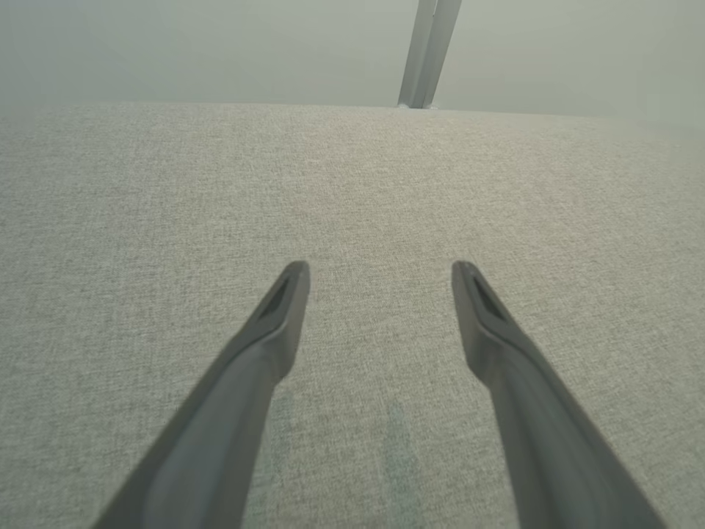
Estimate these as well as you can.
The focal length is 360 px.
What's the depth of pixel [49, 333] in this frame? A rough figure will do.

Roughly 0.16 metres from the viewpoint.

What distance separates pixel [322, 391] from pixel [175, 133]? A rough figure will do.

Somewhere around 0.23 metres.

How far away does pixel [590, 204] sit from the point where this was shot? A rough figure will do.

Maybe 0.27 metres.

